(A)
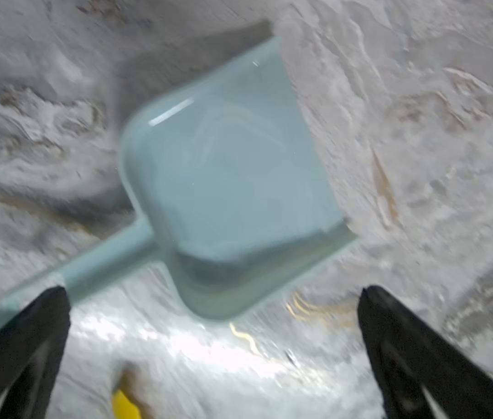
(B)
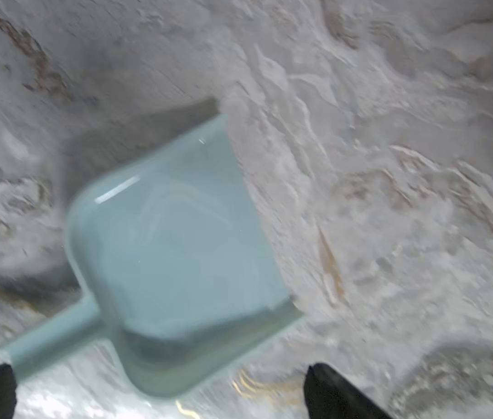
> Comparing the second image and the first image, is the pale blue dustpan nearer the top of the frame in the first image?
Yes
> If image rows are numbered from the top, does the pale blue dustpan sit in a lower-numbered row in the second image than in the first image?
No
